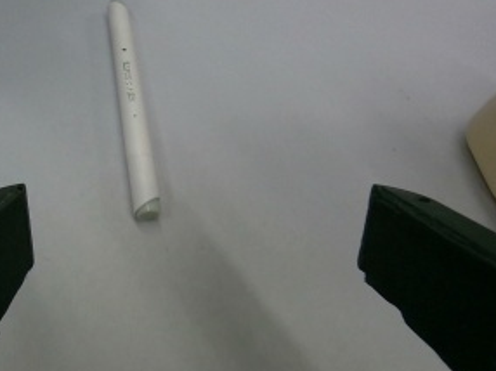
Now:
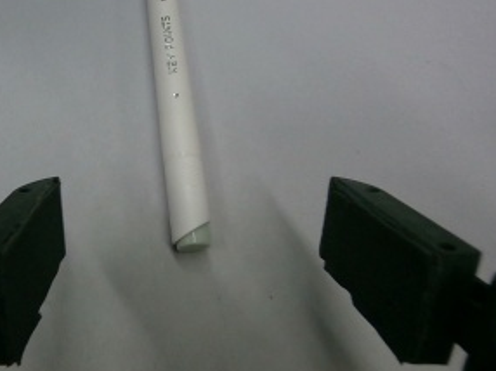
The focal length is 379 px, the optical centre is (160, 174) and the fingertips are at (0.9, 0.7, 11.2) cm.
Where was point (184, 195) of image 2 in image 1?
[140, 180]
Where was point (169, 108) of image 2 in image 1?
[129, 124]
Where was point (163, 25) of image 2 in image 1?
[125, 68]
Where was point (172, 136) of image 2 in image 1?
[132, 142]
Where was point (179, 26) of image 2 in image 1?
[136, 68]
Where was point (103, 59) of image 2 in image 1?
[81, 94]
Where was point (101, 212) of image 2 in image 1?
[84, 197]
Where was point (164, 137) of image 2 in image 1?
[127, 144]
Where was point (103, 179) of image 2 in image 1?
[84, 176]
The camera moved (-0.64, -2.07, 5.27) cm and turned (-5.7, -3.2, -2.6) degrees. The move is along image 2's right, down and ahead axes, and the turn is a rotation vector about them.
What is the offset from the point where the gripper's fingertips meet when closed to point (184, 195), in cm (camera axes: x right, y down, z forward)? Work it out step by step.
Match in image 1: (140, 180)
Lens distortion: small
Corrected for the turn = (140, 180) rotated by (5.7, 3.2, 2.6) degrees = (162, 142)
Shift in y = 142 − 195 = -53 px
Pixels from centre = 142 − 174 = -32 px
Depth = (focal length × move down − pixels from centre × move ahead) ÷ shift = (379 × (-2.07) − (-32) × 5.27) ÷ (-53) = (-784.53 − (-168.64)) ÷ (-53) = -615.89 ÷ (-53) = 11.6 cm
Right of the camera = (x − centre x) × depth ÷ focal length = (184 − 160) × 11.6 ÷ 379 = 0.7 cm
Down from the camera = (y − centre y) × depth ÷ focal length = (195 − 174) × 11.6 ÷ 379 = 0.6 cm
Offset = (right, down, depth) − fingertips = (0.7, 0.6, 11.6) − (0.9, 0.7, 11.2) = (-0.2, -0.1, 0.4) cm
Between the fingers? yes
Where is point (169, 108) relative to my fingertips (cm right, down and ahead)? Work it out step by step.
Match in image 1: (129, 124)
Lens distortion: small
Corrected for the turn = (129, 124) rotated by (5.7, 3.2, 2.6) degrees = (153, 84)
Shift in y = 84 − 108 = -24 px
Pixels from centre = 84 − 174 = -90 px
Depth = (focal length × move down − pixels from centre × move ahead) ÷ shift = (379 × (-2.07) − (-90) × 5.27) ÷ (-24) = (-784.53 − (-474.3)) ÷ (-24) = -310.23 ÷ (-24) = 12.9 cm
Right of the camera = (x − centre x) × depth ÷ focal length = (169 − 160) × 12.9 ÷ 379 = 0.3 cm
Down from the camera = (y − centre y) × depth ÷ focal length = (108 − 174) × 12.9 ÷ 379 = -2.2 cm
Offset = (right, down, depth) − fingertips = (0.3, -2.2, 12.9) − (0.9, 0.7, 11.2) = (-0.6, -2.9, 1.7) cm
Between the fingers? no
